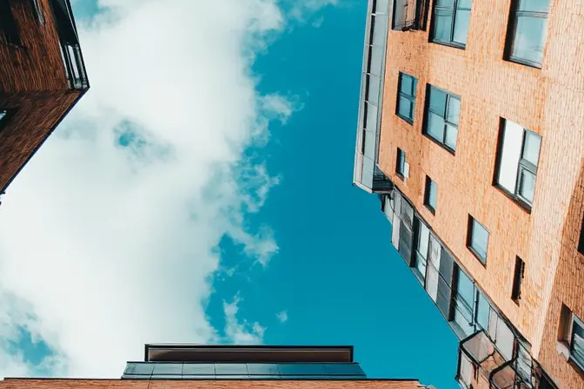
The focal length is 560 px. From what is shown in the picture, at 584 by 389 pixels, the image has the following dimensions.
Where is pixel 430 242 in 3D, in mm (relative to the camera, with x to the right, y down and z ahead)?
(5172, 1946, 22257)

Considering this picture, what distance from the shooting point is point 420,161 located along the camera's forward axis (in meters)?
21.3

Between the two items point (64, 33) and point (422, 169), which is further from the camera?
point (422, 169)

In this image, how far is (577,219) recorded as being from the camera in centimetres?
1290

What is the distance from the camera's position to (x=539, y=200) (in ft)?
47.1

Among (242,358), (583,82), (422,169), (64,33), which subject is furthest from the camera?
(242,358)

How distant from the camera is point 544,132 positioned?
13969 mm

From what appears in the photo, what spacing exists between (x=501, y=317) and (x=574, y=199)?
5540 millimetres

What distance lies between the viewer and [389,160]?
24250 millimetres

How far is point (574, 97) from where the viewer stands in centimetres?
1280

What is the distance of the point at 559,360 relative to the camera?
1394cm

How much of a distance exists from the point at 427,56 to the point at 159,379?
56.9 feet

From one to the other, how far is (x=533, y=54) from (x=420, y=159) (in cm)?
716

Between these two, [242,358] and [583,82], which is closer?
[583,82]

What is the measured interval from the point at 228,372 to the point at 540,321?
16439 millimetres

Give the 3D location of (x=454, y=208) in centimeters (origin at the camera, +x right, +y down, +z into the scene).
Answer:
(511, 56, 1899)

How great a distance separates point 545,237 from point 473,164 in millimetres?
3886

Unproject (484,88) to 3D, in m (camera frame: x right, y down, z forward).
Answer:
(5.11, -2.80, 16.47)

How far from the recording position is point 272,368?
1078 inches

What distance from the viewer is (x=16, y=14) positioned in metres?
12.0

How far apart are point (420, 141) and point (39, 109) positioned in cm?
1310

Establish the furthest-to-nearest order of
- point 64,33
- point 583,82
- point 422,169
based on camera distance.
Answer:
point 422,169 → point 64,33 → point 583,82
